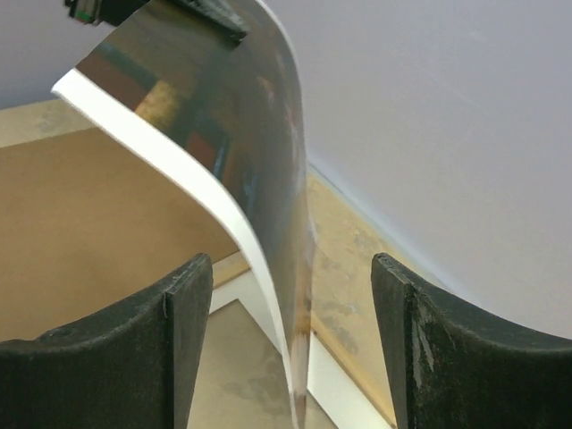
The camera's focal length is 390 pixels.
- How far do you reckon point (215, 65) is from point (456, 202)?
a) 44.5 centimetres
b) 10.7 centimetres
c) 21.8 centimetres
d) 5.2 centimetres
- a
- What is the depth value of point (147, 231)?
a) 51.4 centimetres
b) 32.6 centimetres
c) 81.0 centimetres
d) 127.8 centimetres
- a
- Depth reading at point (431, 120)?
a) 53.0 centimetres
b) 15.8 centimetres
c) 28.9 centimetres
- a
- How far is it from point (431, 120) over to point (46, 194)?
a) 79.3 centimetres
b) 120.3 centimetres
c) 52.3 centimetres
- c
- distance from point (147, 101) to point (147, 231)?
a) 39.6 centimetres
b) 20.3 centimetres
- a
